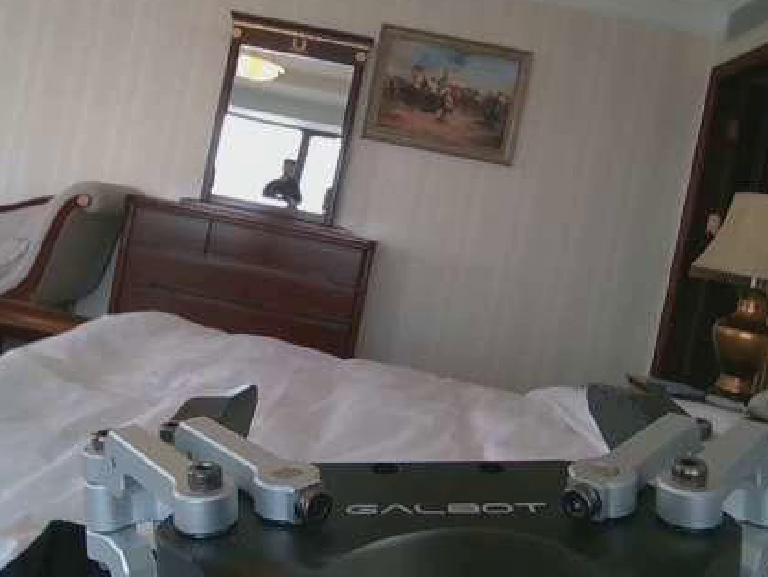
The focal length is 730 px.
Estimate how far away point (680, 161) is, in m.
3.77
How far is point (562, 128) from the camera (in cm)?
375.5
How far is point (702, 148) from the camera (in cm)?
360.9
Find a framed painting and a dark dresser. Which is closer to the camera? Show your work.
Framed painting: pixel (444, 93), depth ≈ 373.0 cm
Dark dresser: pixel (236, 270), depth ≈ 326.6 cm
Compare the depths: 326.6 < 373.0
Closer to the camera: dark dresser
